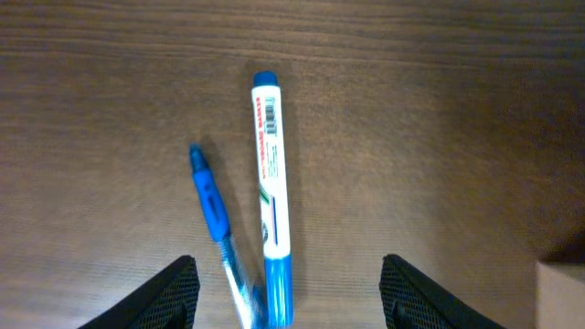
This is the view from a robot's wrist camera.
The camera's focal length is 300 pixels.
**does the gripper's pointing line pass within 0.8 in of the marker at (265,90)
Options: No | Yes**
No

